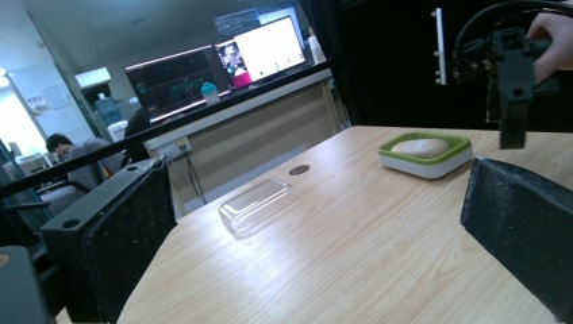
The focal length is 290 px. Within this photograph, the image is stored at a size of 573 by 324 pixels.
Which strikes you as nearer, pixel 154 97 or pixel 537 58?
pixel 537 58

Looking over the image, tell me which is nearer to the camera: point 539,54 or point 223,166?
point 539,54

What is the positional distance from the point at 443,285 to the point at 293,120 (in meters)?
1.494

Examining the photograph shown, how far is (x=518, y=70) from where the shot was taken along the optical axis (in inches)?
11.81

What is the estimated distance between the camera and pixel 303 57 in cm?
193.9

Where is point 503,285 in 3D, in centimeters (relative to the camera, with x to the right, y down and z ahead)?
(18.7, 10.7, 25.1)

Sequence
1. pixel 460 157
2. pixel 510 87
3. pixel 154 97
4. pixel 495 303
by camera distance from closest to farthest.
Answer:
1. pixel 495 303
2. pixel 510 87
3. pixel 460 157
4. pixel 154 97

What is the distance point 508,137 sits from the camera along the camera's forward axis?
0.320 m

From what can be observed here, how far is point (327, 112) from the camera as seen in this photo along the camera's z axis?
1.790 m

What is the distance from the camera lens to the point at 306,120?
1749 mm

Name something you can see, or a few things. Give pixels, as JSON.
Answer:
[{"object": "smooth whitish mound", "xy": [420, 146]}]

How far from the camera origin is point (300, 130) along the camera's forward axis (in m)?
1.750

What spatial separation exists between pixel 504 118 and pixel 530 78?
0.043 m

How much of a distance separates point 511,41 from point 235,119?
1.379 meters

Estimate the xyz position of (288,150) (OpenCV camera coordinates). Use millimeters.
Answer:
(11, -70, 1749)

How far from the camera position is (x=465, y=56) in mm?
334

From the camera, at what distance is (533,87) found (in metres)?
0.295
